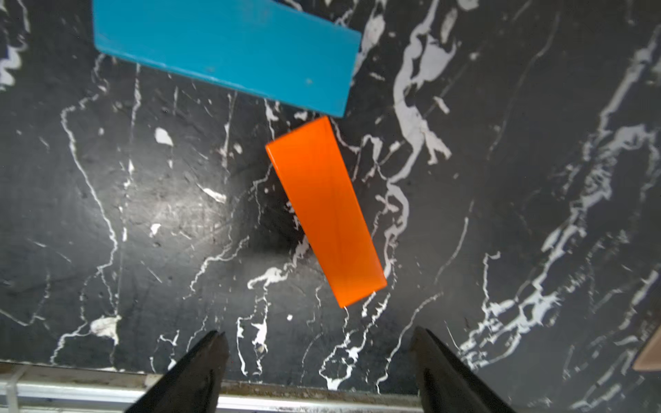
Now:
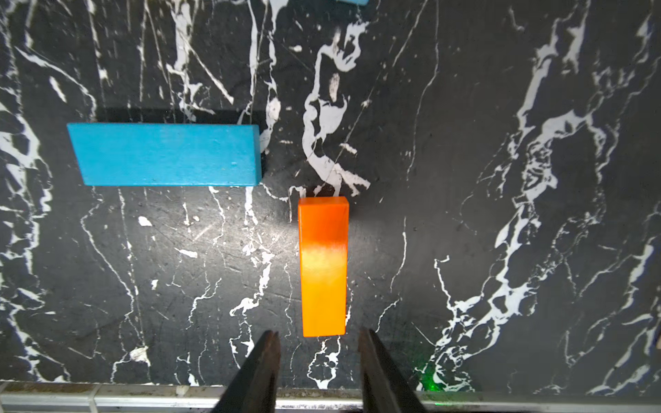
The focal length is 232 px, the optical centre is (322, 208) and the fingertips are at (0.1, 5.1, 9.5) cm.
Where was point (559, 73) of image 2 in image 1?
[645, 82]
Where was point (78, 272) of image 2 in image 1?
[37, 193]
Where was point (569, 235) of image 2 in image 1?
[603, 250]
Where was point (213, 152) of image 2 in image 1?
[302, 53]
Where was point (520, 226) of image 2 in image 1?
[568, 232]
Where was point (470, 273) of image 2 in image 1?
[512, 274]
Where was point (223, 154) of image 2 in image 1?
[313, 59]
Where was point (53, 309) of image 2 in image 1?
out of view
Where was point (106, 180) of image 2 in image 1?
[136, 50]
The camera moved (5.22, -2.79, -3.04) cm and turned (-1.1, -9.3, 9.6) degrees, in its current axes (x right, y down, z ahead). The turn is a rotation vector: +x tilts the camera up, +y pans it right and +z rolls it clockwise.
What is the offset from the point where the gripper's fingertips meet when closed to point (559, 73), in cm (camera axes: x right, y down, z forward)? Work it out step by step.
Same point in image 1: (645, 82)
Lens distortion: small
With the camera's turn undone = (645, 82) rotated by (1.1, 9.3, -9.6) degrees = (758, -36)
Disparity in x = 758 − 559 = 199 px
Pixels from centre = 758 − 322 = 436 px
Depth = (focal length × move right − pixels from centre × move ahead) / disparity = (232 × 5.22 − 436 × (-3.04)) / 199 = (1211.04 − (-1325.44)) / 199 = 2536.48 / 199 = 12.7 cm
Right of the camera ≈ 13.1 cm
Down from the camera ≈ -6.9 cm
From the fingertips = (right, down, depth) − fingertips = (13.1, -6.9, 12.7) − (0.1, 5.1, 9.5) = (13.0, -12.0, 3.2) cm
Would closing now pinch that exact spot? no
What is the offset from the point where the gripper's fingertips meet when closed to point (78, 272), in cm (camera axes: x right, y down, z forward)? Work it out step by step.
Same point in image 1: (37, 193)
Lens distortion: small, but non-square pixels can throw off triangulation
Depth by eye ≈ 14.9 cm
Right of the camera ≈ -15.7 cm
Down from the camera ≈ 3.8 cm
From the fingertips = (right, down, depth) − fingertips = (-15.7, 3.8, 14.9) − (0.1, 5.1, 9.5) = (-15.8, -1.3, 5.4) cm
Would closing now pinch that exact spot? no
